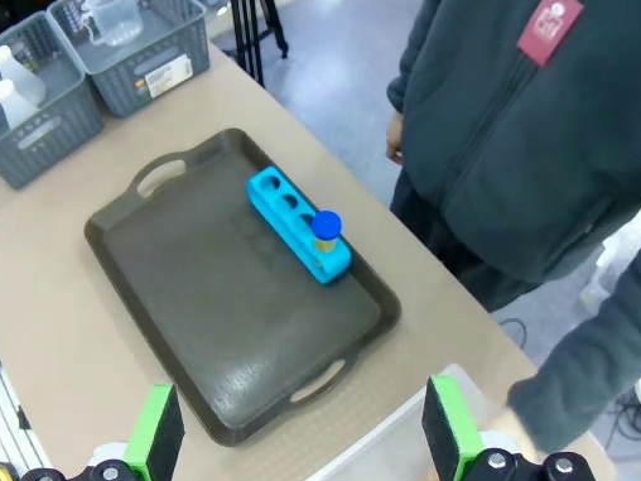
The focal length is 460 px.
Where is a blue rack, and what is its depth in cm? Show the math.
Location: (285, 208)
Opposite edges: (256, 175), (341, 273)
Span in the image = √((341 − 256)² + (273 − 175)²) = 130 px
Actual span ≈ 17.4 cm
Distance = focal length × actual span / span in the image = 460 × 17.4 / 130 = 61.6 cm
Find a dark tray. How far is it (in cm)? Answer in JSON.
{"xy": [240, 325], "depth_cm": 58.4}
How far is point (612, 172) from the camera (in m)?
0.38
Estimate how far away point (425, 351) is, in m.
0.57
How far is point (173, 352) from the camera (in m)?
0.57
